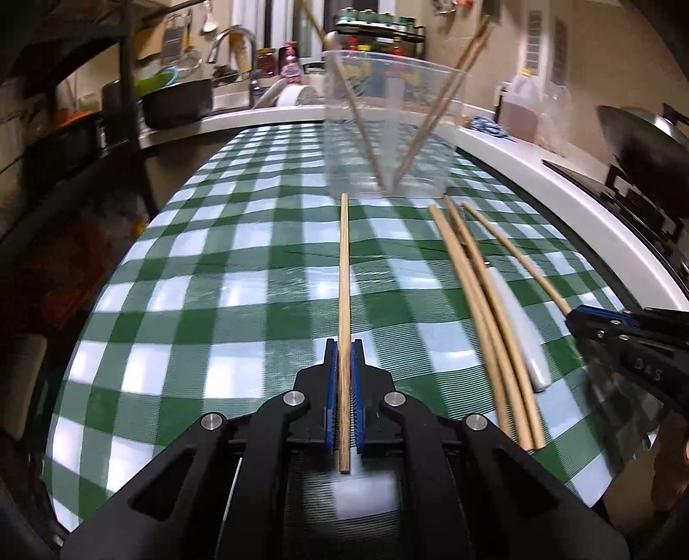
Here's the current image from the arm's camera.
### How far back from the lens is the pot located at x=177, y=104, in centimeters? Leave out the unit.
45.1

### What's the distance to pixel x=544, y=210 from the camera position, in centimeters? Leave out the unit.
28.2

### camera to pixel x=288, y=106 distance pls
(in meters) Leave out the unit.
0.645

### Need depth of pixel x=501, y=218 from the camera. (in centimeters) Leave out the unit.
26.4

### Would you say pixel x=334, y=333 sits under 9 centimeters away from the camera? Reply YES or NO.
NO.

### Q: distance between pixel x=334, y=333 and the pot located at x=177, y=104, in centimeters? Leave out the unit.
69.6

